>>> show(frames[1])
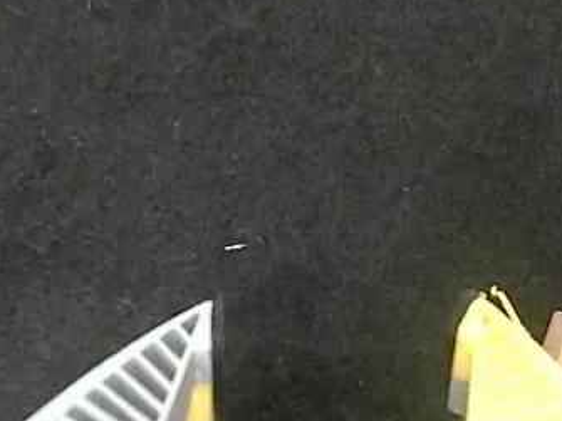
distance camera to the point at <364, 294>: 16.4 centimetres.
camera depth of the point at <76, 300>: 14.9 centimetres.
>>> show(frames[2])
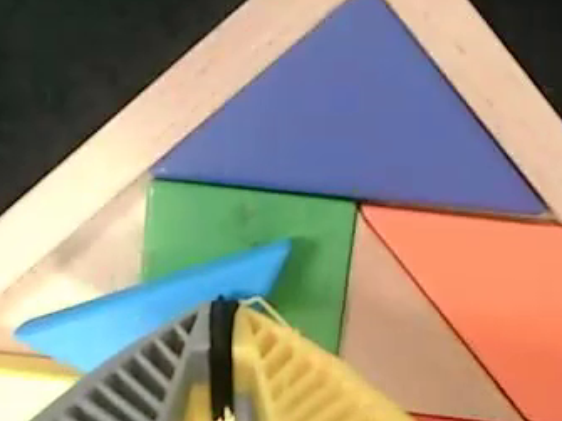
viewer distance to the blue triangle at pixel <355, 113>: 12.0 centimetres.
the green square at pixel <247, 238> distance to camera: 12.5 centimetres.
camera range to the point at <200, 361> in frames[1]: 11.3 centimetres.
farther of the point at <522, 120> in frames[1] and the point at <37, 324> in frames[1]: The point at <522, 120> in frames[1].
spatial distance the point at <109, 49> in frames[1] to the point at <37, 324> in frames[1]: 5.7 centimetres.
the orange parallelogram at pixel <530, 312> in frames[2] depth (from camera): 12.7 centimetres.
